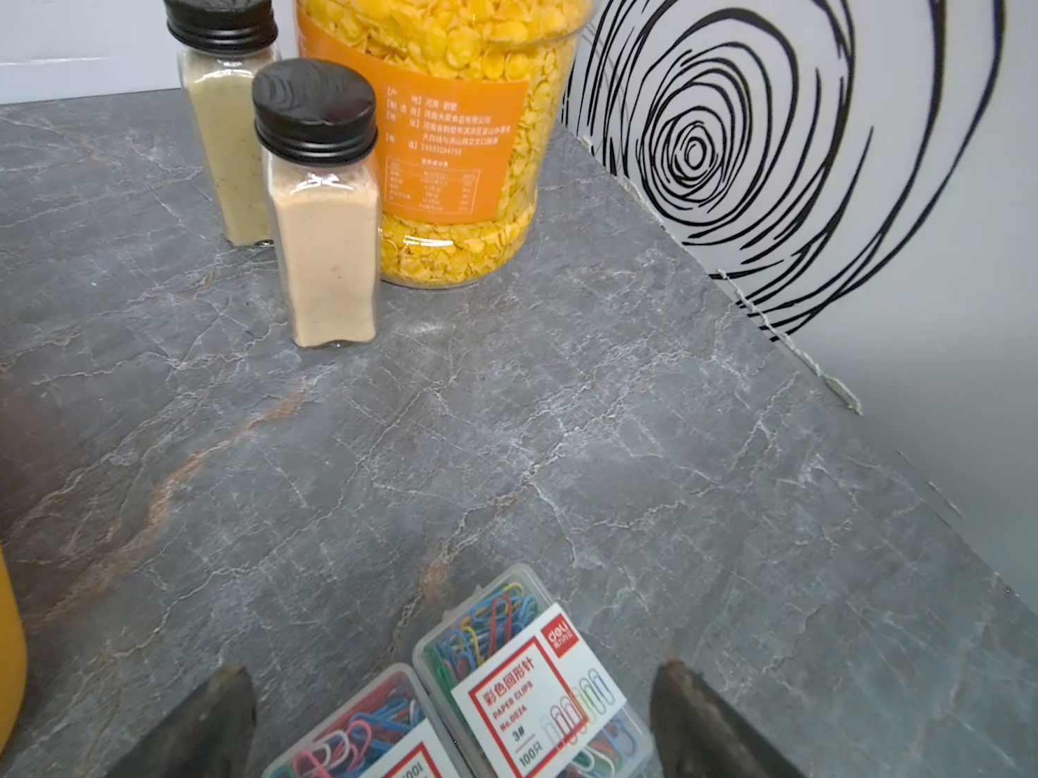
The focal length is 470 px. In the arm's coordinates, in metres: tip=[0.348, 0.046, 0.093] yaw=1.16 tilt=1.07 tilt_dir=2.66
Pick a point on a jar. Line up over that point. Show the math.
Jar: pixel (464, 65)
Going straight down, the gripper lands at: (426, 713)
Gap right in the picture ≈ -0.004 m
Gap up in the picture ≈ 0.191 m
Picture right, in the arm's axes = (cos(yaw), sin(yaw)) = (cos(1.16), sin(1.16)) = (0.399, 0.917)
Picture up, in the arm's axes = (-sin(yaw), cos(yaw)) = (-0.917, 0.399)
Move = gap right × picture right + gap up × picture up = -0.004 × (0.399, 0.917) + 0.191 × (-0.917, 0.399) = (-0.177, 0.073) m
New position = tip + move = (0.348, 0.046) + (-0.177, 0.073) = (0.171, 0.119) m
Length of the move = √((-0.177)² + 0.073²) = 0.191 m
Lined up to begin with (within 0.02 m)? 0.191 ≥ 0.02, so no
